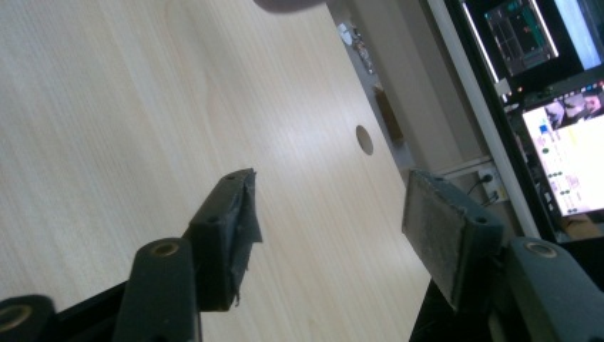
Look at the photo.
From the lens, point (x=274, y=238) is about 27 centimetres away.
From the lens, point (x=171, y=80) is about 24 centimetres away.
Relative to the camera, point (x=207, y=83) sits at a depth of 26 centimetres.
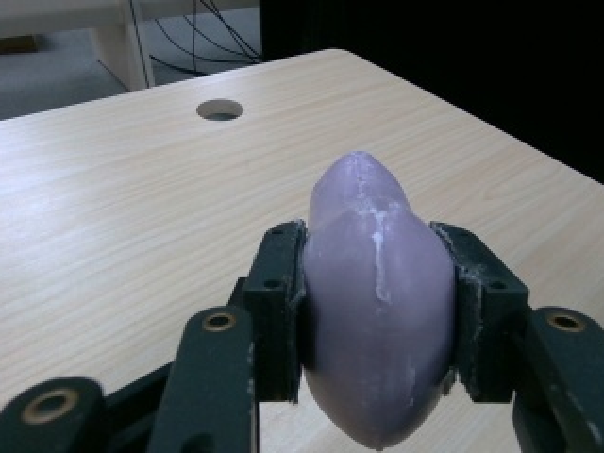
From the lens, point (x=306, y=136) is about 44 centimetres away.
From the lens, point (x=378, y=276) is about 7 centimetres away.
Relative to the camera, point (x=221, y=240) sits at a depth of 32 centimetres.
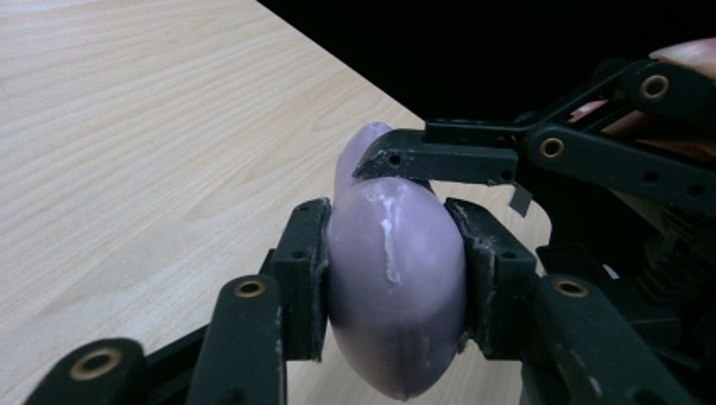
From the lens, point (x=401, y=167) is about 8 centimetres away.
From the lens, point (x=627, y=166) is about 9 centimetres away.
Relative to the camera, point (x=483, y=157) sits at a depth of 9 centimetres.
